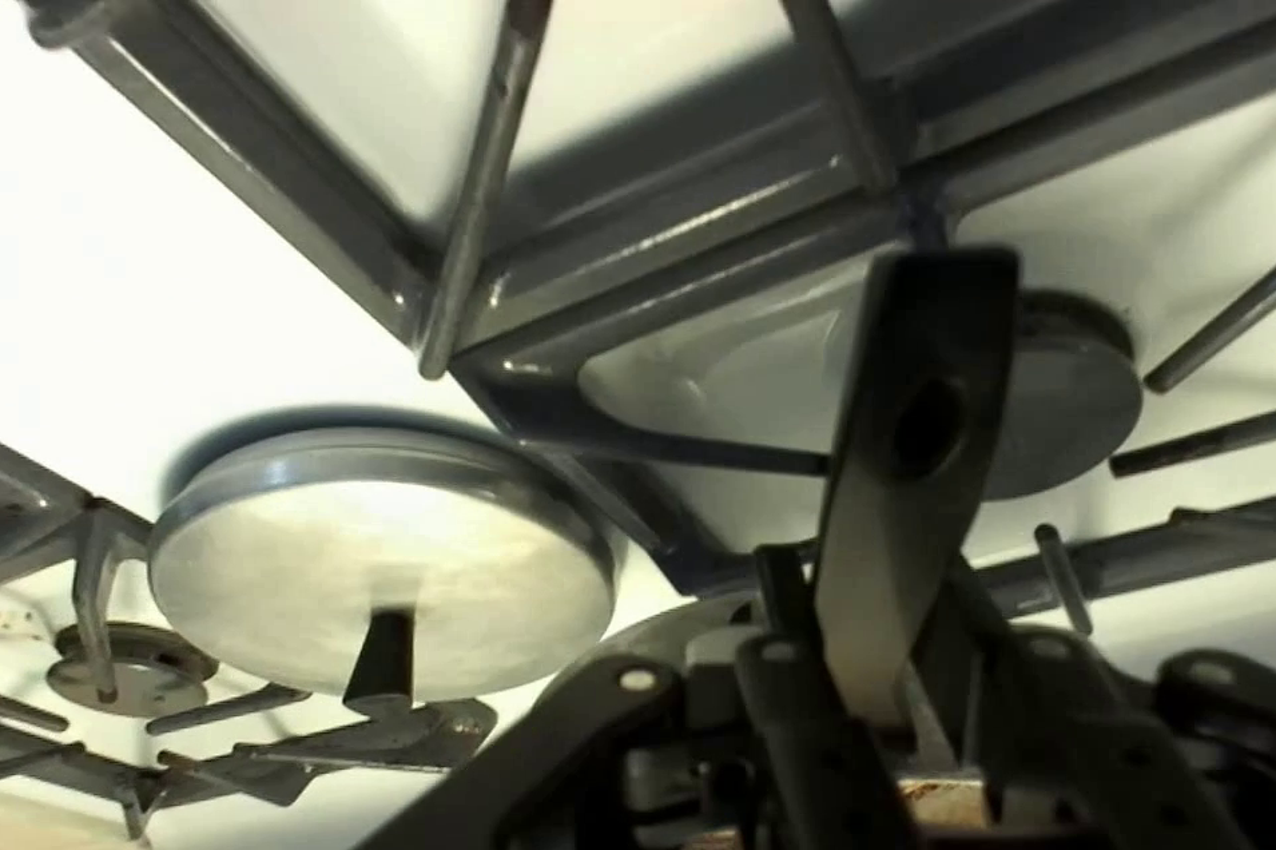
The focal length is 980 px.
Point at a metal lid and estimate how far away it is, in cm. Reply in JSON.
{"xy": [345, 523], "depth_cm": 29.8}
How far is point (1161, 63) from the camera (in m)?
0.202
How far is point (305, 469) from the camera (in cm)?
28.7
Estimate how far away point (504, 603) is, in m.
0.339
